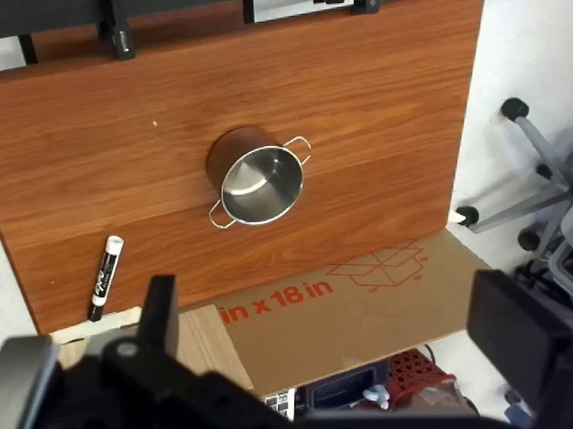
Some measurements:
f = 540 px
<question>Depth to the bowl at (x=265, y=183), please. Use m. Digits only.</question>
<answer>0.647</answer>
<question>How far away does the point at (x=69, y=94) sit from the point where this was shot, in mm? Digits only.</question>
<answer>520</answer>
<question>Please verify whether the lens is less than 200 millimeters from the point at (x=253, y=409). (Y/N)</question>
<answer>Y</answer>
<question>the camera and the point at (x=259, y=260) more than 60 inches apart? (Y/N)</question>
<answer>N</answer>
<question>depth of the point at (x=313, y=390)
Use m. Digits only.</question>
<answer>0.896</answer>
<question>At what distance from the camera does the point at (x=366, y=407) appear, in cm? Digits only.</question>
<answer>95.2</answer>
